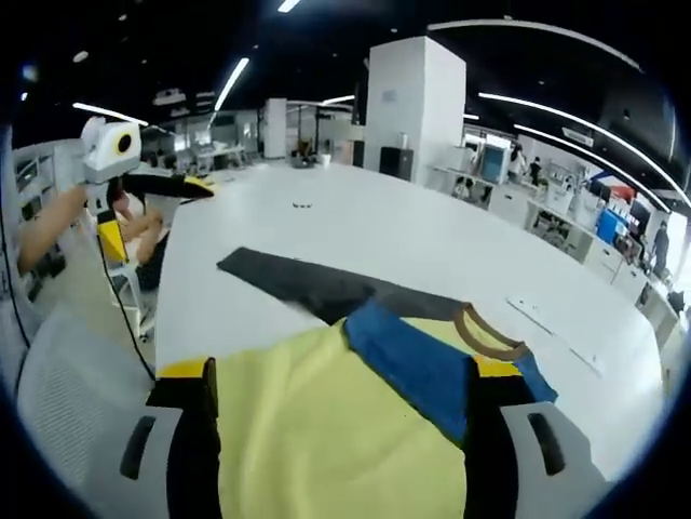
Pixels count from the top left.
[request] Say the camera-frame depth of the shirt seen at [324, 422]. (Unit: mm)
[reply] Approximately 190 millimetres.
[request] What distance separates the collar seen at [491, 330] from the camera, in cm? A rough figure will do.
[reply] It's roughly 30 centimetres from the lens.
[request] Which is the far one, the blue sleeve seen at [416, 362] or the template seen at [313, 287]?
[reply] The template lies farther out.
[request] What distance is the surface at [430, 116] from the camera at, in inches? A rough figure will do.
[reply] Approximately 89 inches.
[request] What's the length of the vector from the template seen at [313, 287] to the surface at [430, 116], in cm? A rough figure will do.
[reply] My estimate is 287 centimetres.
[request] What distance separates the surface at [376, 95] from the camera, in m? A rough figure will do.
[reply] Roughly 2.62 metres.
